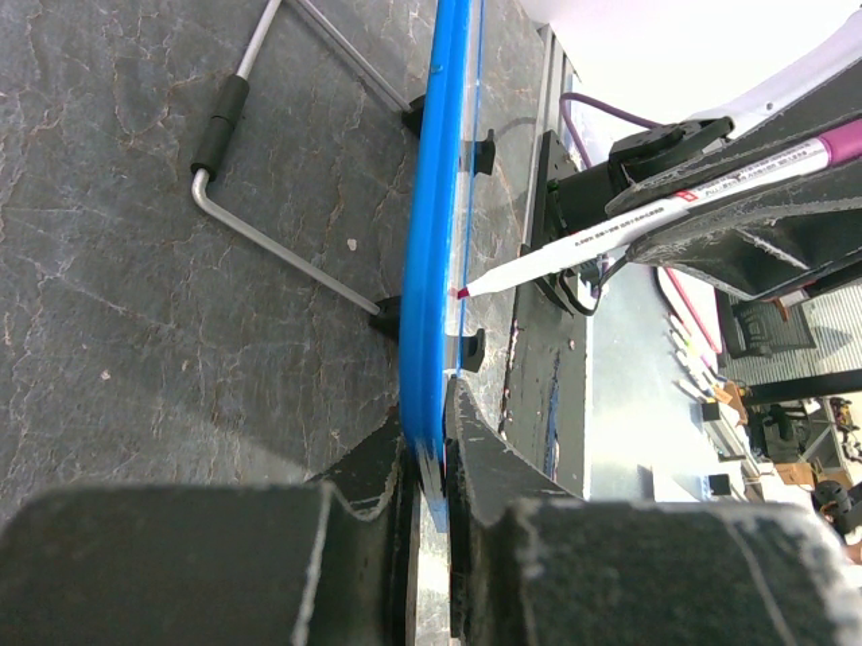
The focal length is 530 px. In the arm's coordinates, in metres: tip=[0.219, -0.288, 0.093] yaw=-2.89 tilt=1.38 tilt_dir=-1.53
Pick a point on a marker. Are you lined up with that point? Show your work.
Marker: at (837, 147)
Going straight down, the gripper lands at: (257, 437)
Error right in the image ~ 0.075 m
Error up in the image ~ 0.077 m
Image right, in the arm's axes = (cos(yaw), sin(yaw)) = (cos(-2.89), sin(-2.89)) = (-0.969, -0.249)
Image up, in the arm's axes = (-sin(yaw), cos(yaw)) = (0.249, -0.969)
Move = error right * image right + error up * image up = 0.075 * (-0.969, -0.249) + 0.077 * (0.249, -0.969) = (-0.054, -0.093) m
New position = tip + move = (0.219, -0.288) + (-0.054, -0.093) = (0.165, -0.381) m
Length of the move = sqrt((-0.054)**2 + (-0.093)**2) = 0.108 m
Lined up (within 0.02 m)? 0.108 >= 0.02, so no
